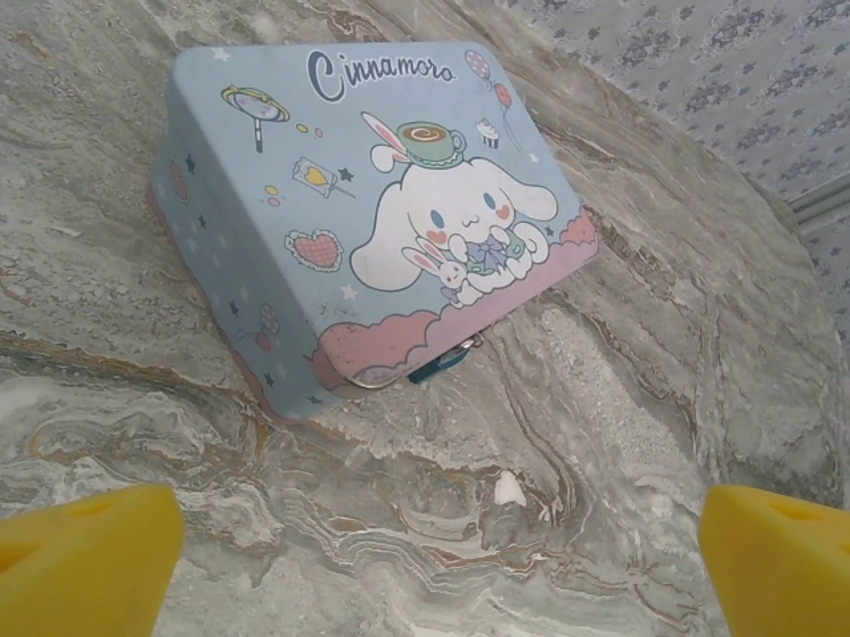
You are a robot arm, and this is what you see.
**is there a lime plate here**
No

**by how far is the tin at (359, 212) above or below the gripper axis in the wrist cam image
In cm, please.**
Up: 2.6cm

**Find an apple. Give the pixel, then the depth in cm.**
I can't tell, because I don't see any apple.

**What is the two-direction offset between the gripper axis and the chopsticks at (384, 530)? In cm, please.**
No chopsticks in view, so I can't say.

